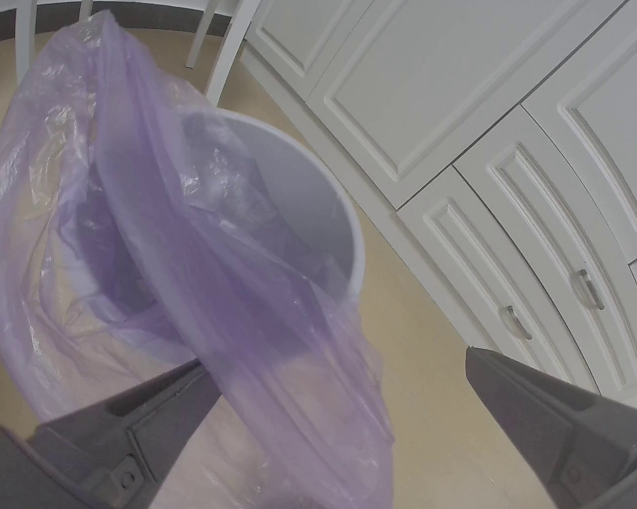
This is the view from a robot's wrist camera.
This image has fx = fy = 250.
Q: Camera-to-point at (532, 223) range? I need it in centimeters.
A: 39 cm
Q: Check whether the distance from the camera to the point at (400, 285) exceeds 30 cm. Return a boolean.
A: true
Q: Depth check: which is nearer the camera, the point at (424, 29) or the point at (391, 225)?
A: the point at (424, 29)
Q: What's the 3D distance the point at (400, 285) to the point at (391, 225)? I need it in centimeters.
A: 15 cm
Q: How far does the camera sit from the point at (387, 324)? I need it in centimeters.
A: 52 cm
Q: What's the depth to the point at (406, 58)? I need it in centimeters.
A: 43 cm
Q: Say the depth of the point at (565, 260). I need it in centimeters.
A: 37 cm
